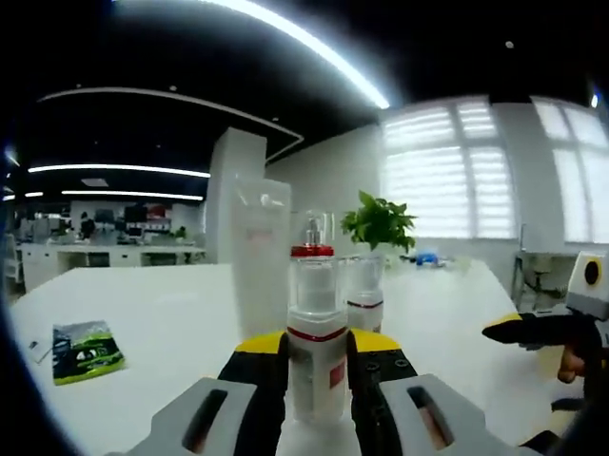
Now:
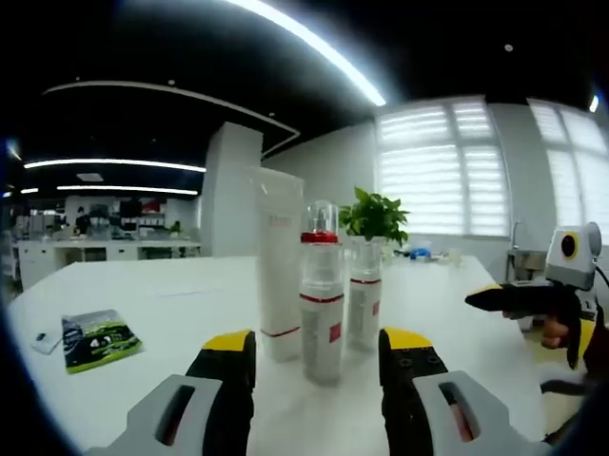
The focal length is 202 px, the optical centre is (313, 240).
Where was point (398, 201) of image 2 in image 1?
[404, 206]
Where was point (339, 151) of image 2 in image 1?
[343, 155]
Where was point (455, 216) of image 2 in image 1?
[462, 219]
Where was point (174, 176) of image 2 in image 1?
[179, 181]
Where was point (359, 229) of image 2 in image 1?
[363, 235]
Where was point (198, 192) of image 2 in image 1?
[203, 197]
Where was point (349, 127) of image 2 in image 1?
[354, 131]
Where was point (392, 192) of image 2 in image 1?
[398, 196]
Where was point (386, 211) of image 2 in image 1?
[392, 216]
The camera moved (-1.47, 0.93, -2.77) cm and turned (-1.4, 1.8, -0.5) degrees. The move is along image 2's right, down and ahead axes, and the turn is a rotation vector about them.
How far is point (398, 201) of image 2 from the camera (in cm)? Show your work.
Match in image 1: (404, 206)
Lens distortion: too large to triangulate
Estimated depth: about 89.6 cm
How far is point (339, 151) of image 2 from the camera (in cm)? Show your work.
Match in image 1: (343, 155)
Lens distortion: too large to triangulate
Estimated depth: about 275.1 cm
